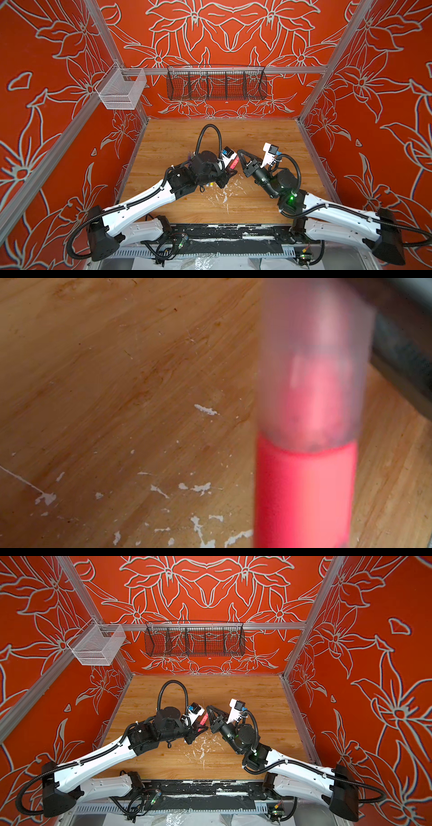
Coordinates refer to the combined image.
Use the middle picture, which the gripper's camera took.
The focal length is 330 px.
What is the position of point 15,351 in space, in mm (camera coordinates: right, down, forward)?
(-230, -71, 442)

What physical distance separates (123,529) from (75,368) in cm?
19.3

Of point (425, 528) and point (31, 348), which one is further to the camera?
point (31, 348)

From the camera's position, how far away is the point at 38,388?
419 mm

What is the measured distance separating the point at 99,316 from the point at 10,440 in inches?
7.02

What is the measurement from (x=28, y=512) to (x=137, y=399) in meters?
0.144

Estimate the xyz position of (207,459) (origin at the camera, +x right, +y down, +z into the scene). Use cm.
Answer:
(-0.5, 4.8, 38.2)

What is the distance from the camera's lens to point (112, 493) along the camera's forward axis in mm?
364

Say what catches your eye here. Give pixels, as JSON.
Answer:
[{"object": "clear cap", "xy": [311, 365]}, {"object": "pink-red pen", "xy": [304, 541]}]

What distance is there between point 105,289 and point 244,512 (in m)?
0.353

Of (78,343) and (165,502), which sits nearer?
(165,502)

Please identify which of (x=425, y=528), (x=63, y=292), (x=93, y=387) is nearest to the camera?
(x=425, y=528)

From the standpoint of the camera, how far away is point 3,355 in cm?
43.9

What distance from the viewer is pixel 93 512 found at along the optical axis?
355 millimetres

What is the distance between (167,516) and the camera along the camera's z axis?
354 mm

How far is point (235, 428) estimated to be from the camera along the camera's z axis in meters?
0.401

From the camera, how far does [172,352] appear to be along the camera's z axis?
451 millimetres

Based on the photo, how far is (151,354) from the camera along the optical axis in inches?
17.66
